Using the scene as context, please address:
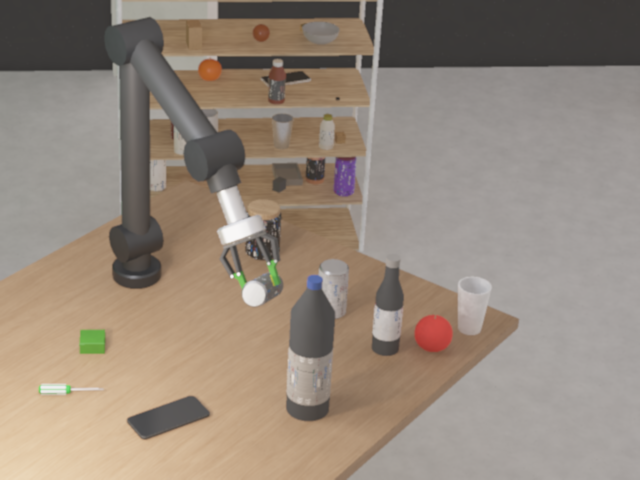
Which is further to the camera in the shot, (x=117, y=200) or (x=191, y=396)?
(x=117, y=200)

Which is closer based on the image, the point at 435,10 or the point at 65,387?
the point at 65,387

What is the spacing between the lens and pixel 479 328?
3145 mm

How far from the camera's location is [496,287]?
474.1cm

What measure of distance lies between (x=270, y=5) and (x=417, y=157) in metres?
1.020

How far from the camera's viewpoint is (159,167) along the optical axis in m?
4.748

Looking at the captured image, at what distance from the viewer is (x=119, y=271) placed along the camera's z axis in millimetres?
3231

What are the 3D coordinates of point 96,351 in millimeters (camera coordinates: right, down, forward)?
(-473, 236, 3009)

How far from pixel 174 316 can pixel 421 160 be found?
8.219 ft

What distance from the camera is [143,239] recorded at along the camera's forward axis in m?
3.190

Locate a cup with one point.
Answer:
[472,304]

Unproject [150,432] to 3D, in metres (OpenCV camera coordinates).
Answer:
(-0.332, 0.377, 2.784)

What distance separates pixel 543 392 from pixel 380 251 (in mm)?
899

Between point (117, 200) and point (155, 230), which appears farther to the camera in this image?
point (117, 200)

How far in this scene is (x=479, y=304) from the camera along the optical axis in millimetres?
3096

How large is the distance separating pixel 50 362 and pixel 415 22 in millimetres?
3525

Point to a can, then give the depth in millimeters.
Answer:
(261, 290), 2795 millimeters

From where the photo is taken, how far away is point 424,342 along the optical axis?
9.995 ft

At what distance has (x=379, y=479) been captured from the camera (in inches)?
152.40
